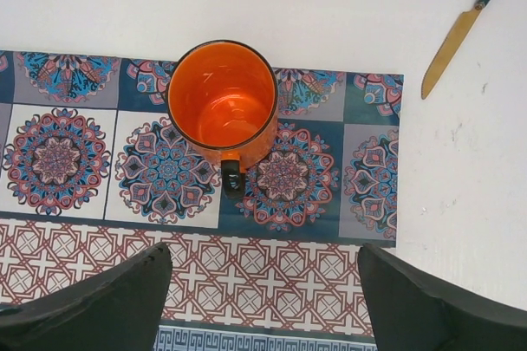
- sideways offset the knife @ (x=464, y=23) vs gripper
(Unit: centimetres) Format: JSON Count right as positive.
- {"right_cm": 20.5}
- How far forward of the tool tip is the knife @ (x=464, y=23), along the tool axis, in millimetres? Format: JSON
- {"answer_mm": 291}
